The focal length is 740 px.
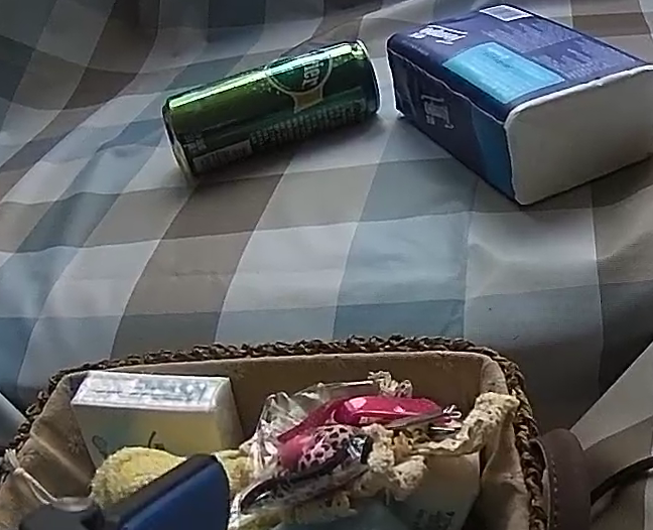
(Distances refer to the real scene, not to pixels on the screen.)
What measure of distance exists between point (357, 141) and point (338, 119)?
2.4cm

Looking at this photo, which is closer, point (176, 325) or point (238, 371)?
point (238, 371)

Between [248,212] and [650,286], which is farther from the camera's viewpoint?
[248,212]

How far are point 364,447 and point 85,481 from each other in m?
0.169

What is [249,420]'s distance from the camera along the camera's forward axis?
0.340m

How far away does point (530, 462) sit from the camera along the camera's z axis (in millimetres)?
254

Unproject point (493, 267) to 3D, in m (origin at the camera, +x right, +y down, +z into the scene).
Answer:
(0.079, 0.001, 0.353)

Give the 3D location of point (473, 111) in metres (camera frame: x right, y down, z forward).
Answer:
(0.076, -0.082, 0.390)

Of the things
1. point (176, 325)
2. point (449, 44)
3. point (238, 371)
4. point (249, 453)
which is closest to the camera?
point (249, 453)

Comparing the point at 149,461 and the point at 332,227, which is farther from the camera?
the point at 332,227

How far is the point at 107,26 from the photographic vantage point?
2.524ft

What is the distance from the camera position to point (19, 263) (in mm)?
478

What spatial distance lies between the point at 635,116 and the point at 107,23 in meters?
0.594

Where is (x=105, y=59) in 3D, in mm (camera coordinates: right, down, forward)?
(-242, -215, 763)

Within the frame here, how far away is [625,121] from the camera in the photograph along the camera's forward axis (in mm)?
375

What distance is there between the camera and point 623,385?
0.294 meters

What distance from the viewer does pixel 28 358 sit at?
41.0 centimetres

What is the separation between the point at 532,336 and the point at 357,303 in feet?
0.284

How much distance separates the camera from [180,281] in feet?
1.360

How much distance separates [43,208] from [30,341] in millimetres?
152

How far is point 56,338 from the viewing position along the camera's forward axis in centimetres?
41.2

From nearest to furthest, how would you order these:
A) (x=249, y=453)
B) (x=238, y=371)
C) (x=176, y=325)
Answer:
1. (x=249, y=453)
2. (x=238, y=371)
3. (x=176, y=325)

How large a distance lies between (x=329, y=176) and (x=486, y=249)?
0.434ft
